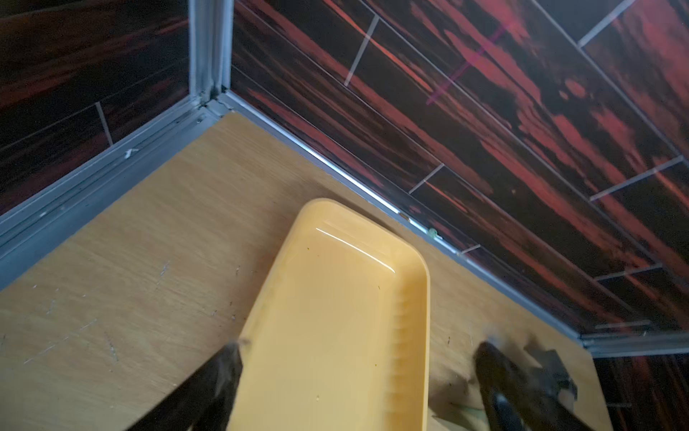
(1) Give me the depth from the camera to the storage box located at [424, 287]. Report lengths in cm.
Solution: 41.2
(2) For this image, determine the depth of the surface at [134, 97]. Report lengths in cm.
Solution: 37.1
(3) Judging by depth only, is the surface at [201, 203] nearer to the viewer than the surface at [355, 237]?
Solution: Yes.
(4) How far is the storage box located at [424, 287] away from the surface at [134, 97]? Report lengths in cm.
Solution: 54.3
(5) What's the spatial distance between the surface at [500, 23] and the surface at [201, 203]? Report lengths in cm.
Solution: 46.7
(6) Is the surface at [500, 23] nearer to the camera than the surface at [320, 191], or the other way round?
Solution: surface at [500, 23]
